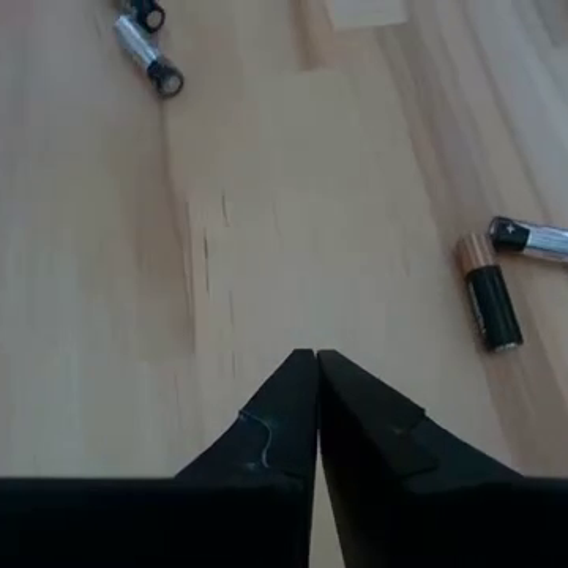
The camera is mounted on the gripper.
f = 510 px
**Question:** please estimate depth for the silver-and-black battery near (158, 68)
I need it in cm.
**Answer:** Looks like 25.0 centimetres.

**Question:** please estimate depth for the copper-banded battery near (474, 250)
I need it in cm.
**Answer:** Looks like 20.8 centimetres.

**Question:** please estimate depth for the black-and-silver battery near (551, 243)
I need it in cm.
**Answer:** Looks like 20.7 centimetres.

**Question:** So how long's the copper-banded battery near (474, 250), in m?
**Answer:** About 0.048 metres, I think.

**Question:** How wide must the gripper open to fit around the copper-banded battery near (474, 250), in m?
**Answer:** 0.015 metres wide.

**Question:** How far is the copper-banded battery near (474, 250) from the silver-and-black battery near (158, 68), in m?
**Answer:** I'd say 0.170 metres.

